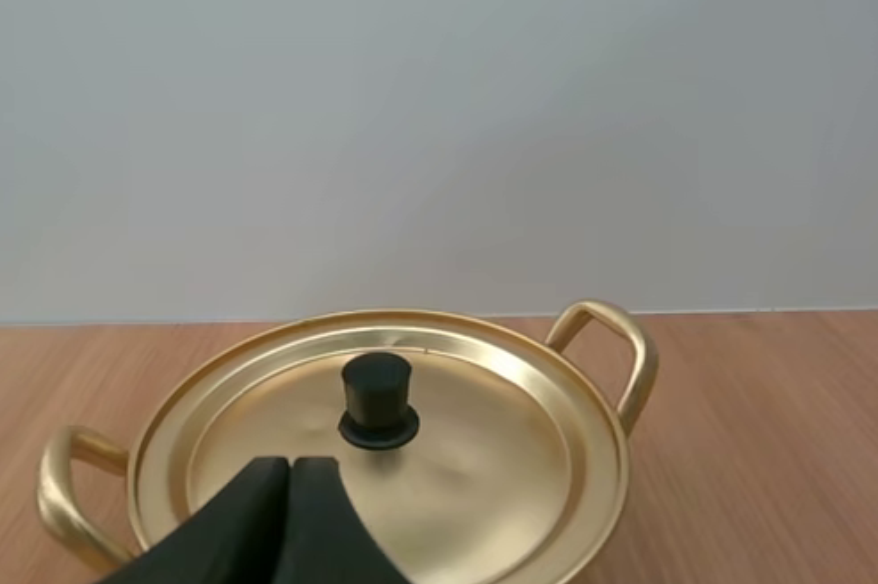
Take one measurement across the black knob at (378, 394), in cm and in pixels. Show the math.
Real size ≈ 3.1 cm
Edge pixels: (378, 353), (378, 449)
Apparent size = 449 - 353 = 96 px
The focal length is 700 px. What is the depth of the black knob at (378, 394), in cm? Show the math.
Depth = focal length * real size / apparent size = 700 * 3.1 / 96 = 22.6 cm
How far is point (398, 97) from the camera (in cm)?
37.8
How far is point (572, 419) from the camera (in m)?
0.23
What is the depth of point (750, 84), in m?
0.37
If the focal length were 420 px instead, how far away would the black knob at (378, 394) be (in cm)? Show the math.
Depth = focal length * real size / apparent size = 420 * 3.1 / 96 = 13.6 cm
